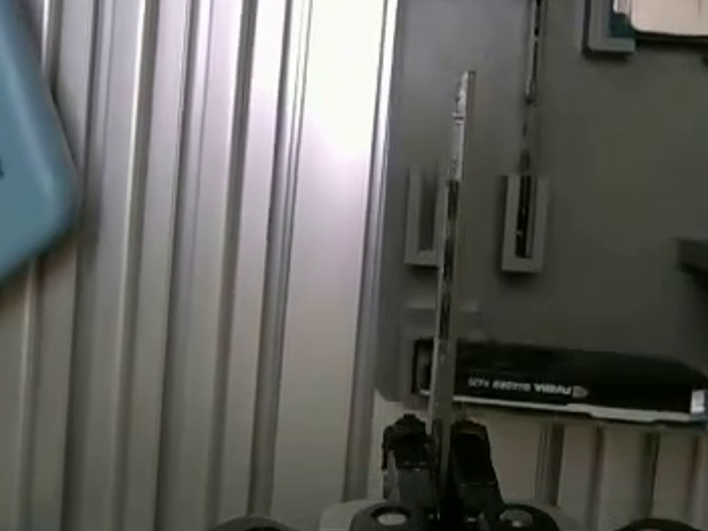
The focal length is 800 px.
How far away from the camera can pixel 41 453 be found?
0.337 meters

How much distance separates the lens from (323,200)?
12.62 inches

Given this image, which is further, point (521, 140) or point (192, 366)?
point (192, 366)

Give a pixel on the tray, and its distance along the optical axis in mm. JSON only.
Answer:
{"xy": [694, 166], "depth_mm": 305}

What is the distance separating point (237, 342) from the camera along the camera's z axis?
32.9 cm

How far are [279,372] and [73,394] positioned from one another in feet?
0.284

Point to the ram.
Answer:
[456,229]

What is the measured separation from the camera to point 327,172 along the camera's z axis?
319 mm

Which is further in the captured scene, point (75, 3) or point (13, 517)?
point (13, 517)

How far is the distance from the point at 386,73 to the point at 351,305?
0.310 ft

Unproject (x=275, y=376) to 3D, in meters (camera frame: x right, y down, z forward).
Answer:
(-0.032, 0.045, 0.330)

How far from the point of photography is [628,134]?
0.305 meters

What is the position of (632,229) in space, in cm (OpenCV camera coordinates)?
(10.9, -1.4, 30.9)

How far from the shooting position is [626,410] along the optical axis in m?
0.244

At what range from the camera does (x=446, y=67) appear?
0.305 metres

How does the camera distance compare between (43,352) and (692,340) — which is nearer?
(692,340)

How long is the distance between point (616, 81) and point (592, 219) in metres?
0.054

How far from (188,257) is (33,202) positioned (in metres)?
0.064

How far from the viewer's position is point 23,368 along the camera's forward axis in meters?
0.334
